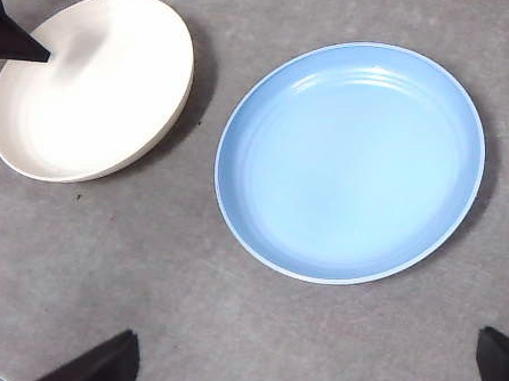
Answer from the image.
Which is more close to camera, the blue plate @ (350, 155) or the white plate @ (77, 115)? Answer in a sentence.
Out of the blue plate @ (350, 155) and the white plate @ (77, 115), closest to the camera is the blue plate.
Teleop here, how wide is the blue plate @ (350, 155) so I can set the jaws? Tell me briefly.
The estimated width of the blue plate @ (350, 155) is 0.198 m.
